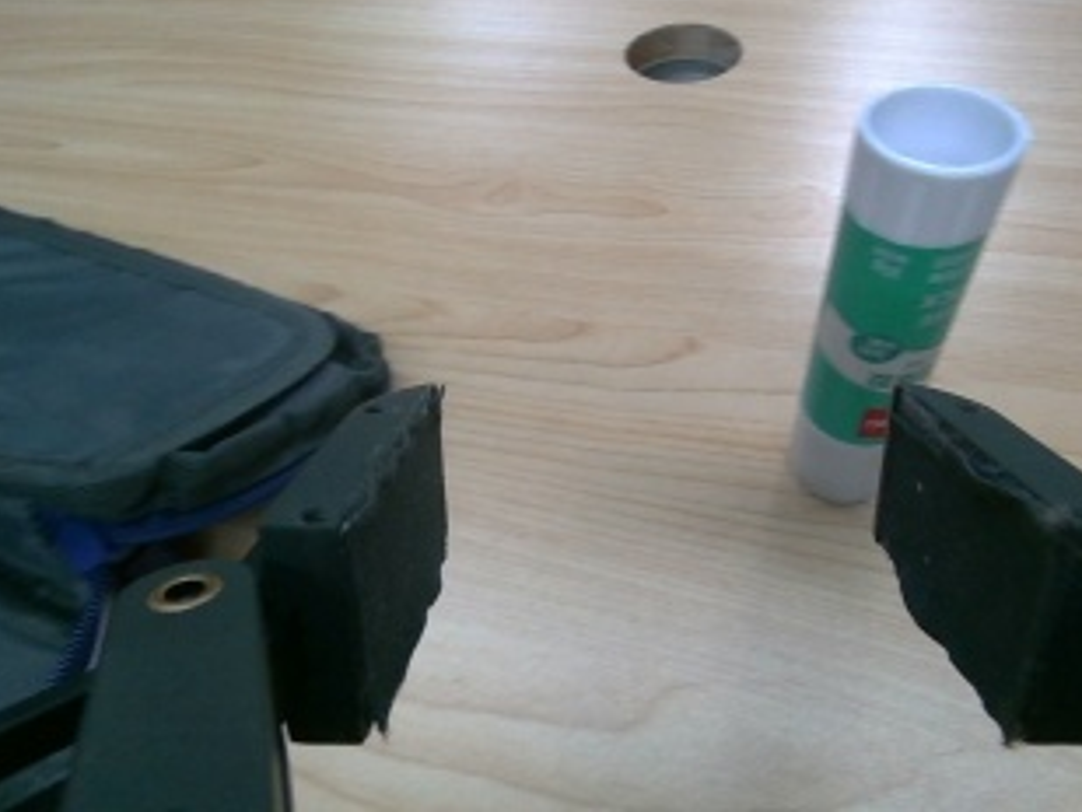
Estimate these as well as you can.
Q1. Could you tell me whether the glue stick would fit into a gap 1 cm wide? Answer yes or no.
A1. no

Q2. closer one? the case / the glue stick
Reply in plain English.
A2. The glue stick is closer.

